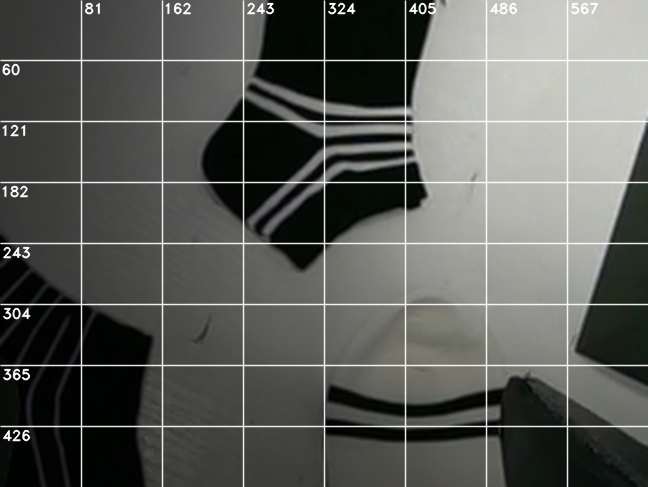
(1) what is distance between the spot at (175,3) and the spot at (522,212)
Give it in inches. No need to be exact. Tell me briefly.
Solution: Just about 7 inches.
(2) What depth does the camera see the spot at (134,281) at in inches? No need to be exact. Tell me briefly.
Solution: The camera is 15 inches from the spot at (134,281).
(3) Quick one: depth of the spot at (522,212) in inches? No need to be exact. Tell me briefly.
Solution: Around 17 inches.
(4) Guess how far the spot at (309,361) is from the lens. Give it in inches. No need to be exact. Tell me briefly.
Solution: The camera is 15 inches from the spot at (309,361).
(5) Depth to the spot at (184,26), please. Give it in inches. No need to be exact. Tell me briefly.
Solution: 16 inches or so.
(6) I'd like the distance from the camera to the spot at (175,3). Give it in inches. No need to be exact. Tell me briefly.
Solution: 17 inches from the camera.
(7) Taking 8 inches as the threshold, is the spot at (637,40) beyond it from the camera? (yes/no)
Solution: Yes.
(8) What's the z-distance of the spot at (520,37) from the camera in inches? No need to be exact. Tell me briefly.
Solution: Maybe 18 inches.
